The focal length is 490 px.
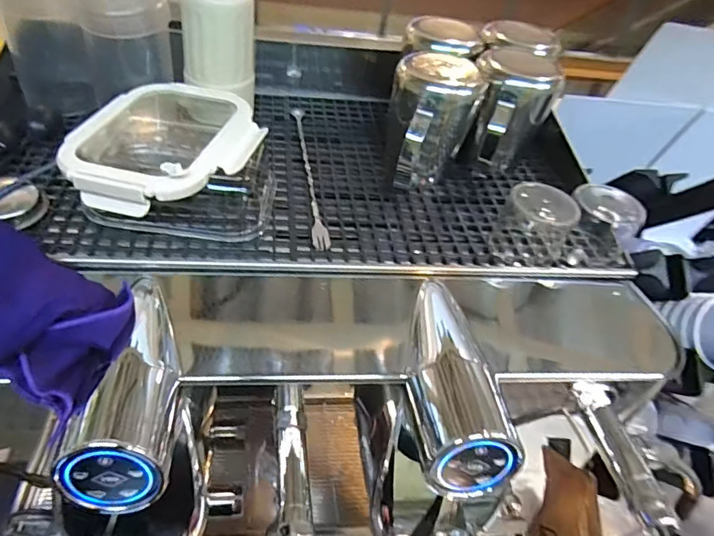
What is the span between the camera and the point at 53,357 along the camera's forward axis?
309mm

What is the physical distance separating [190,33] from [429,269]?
1.105 feet

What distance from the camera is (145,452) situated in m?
0.299

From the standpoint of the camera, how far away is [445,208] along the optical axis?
0.513 m

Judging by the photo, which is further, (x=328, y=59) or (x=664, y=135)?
(x=664, y=135)

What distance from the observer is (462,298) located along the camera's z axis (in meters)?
0.880

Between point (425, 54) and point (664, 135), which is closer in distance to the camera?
point (425, 54)

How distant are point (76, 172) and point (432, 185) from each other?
34.8cm

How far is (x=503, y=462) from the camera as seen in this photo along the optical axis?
0.347 meters

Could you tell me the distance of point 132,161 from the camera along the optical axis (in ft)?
1.567

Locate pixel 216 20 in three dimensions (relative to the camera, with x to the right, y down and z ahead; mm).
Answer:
(-136, -240, 464)

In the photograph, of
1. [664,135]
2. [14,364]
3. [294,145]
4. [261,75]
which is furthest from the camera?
[664,135]

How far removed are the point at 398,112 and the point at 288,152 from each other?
0.129 meters

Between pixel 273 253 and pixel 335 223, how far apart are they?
73 millimetres

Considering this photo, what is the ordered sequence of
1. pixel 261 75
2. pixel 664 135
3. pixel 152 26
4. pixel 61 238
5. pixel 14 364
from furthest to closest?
pixel 664 135, pixel 261 75, pixel 152 26, pixel 61 238, pixel 14 364

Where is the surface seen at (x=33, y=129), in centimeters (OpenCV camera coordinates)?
(-32.8, -14.1, 47.0)

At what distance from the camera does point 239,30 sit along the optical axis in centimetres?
48.4

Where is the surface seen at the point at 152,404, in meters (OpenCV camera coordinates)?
(-0.139, 0.093, 0.321)

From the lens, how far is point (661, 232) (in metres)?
1.044

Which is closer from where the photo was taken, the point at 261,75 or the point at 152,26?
the point at 152,26

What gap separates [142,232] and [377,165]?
26.2cm

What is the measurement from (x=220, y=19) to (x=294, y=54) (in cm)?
25.0

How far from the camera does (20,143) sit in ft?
1.504
